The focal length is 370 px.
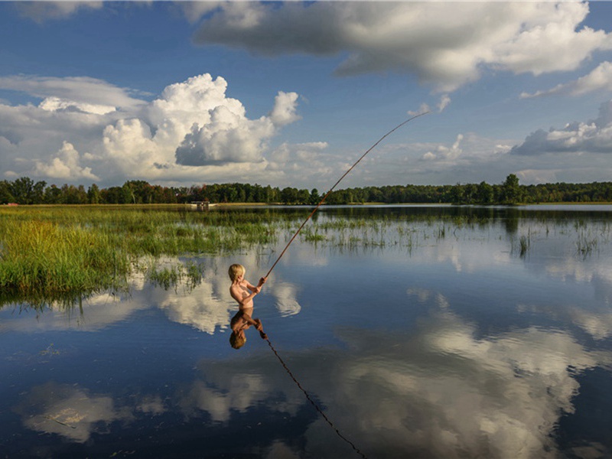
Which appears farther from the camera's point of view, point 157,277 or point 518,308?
point 157,277

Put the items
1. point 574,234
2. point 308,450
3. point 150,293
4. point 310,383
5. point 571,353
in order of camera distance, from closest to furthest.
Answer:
point 308,450 < point 310,383 < point 571,353 < point 150,293 < point 574,234

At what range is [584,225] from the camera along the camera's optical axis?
40125 millimetres

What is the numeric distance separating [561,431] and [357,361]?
3.42 m

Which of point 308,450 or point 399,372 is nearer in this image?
point 308,450

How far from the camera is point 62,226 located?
31.2m

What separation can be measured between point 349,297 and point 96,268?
1176 cm

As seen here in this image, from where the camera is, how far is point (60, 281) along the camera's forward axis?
1369cm

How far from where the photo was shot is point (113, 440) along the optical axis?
510cm

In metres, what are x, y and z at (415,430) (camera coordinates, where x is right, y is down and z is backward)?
(1.57, 2.88, -5.32)

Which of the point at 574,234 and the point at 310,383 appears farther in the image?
the point at 574,234

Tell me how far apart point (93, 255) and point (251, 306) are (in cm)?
1148

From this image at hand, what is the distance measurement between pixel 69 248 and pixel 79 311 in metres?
7.76

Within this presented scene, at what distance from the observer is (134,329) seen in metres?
9.51

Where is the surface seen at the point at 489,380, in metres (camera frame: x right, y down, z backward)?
(3.35, 2.76, -6.80)

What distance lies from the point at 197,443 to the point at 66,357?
4.45m

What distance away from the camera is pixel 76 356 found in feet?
25.7

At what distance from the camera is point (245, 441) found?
5070 mm

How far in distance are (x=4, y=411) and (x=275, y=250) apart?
18318 millimetres

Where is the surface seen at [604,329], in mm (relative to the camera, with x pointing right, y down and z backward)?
(7857, 2626, -9781)

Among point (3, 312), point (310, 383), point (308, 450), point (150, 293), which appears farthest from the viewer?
point (150, 293)

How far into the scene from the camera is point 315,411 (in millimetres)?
5781

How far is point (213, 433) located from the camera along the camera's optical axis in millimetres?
5246
